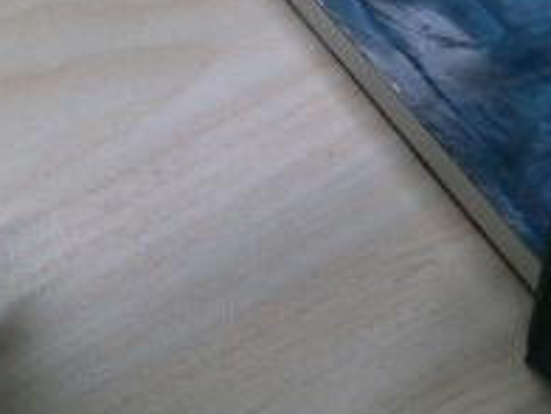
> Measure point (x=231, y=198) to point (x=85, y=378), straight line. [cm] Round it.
4 cm
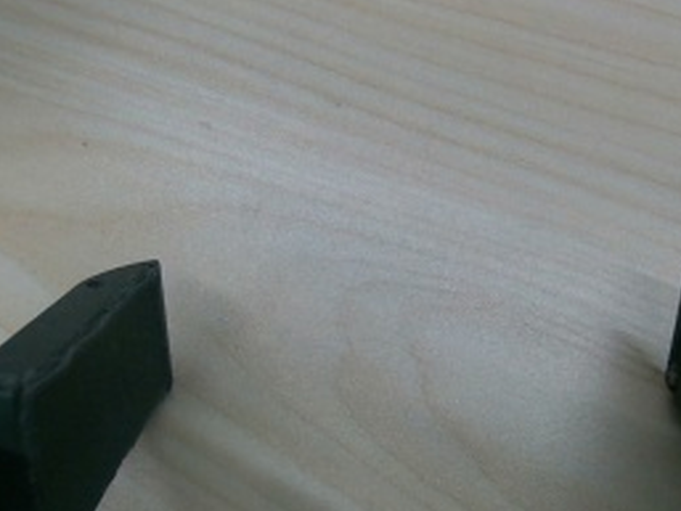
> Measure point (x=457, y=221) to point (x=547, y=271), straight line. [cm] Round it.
2 cm
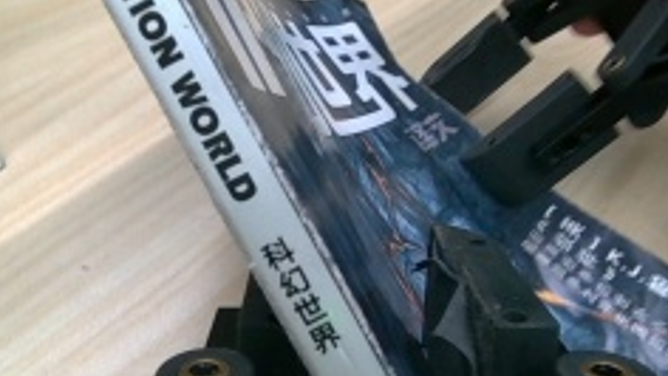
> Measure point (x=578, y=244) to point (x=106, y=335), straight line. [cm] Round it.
15 cm
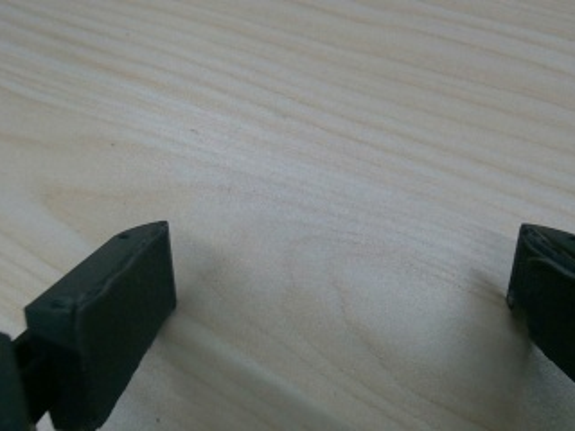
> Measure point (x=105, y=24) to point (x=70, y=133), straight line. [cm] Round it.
6 cm
